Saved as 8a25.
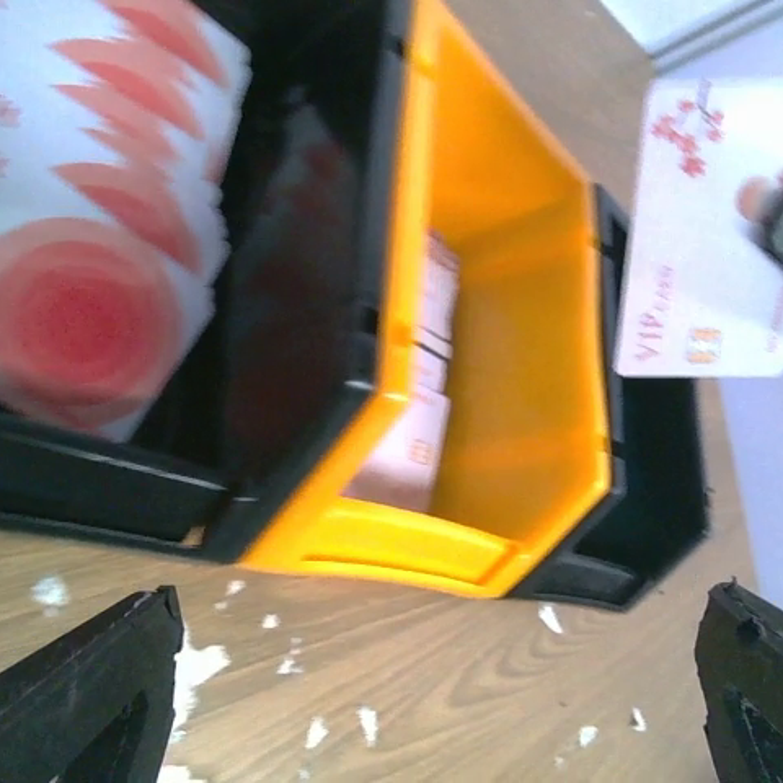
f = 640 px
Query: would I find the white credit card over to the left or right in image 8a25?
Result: right
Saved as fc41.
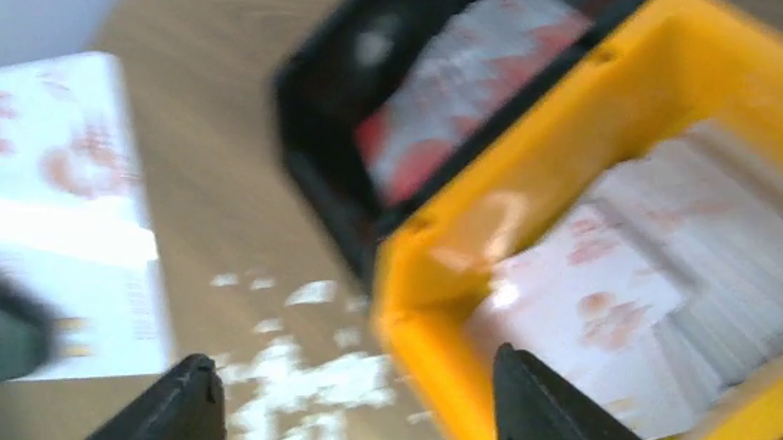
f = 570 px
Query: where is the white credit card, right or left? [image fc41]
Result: left
